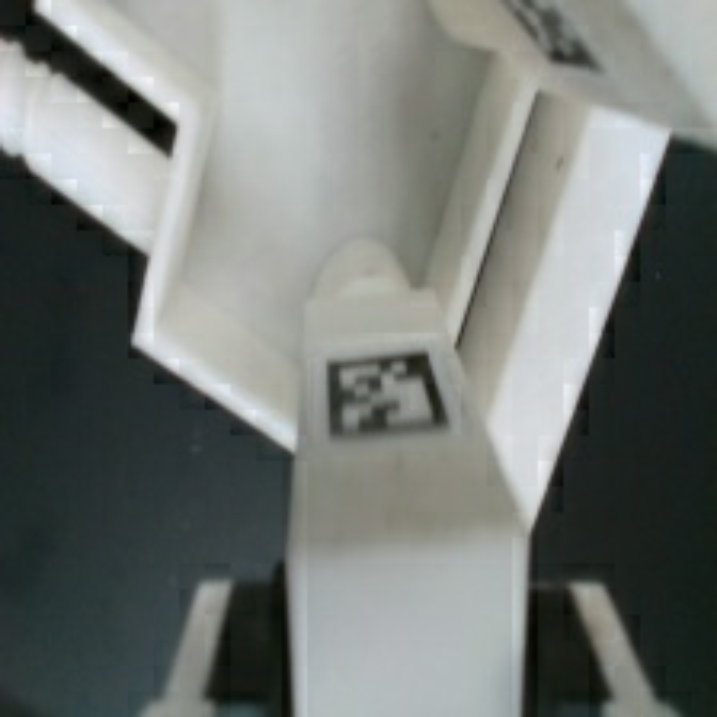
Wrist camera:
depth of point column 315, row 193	14.3 cm
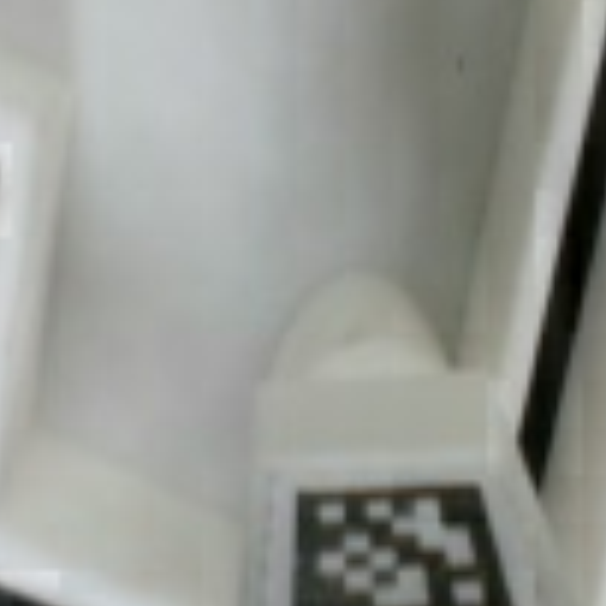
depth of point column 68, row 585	12.8 cm
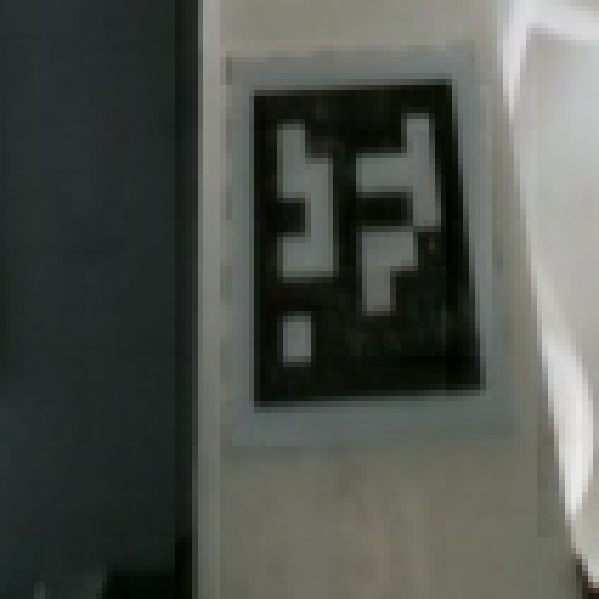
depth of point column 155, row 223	20.0 cm
